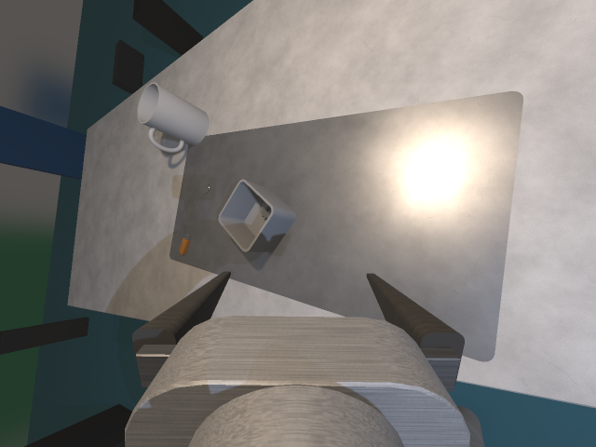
further back: the USB stick near (x=184, y=244) or the point at (x=534, y=128) = USB stick near (x=184, y=244)
the mug near (x=171, y=117) depth from viewpoint (millimeters) = 482
range to the bin near (x=250, y=219) (millimeters) = 441
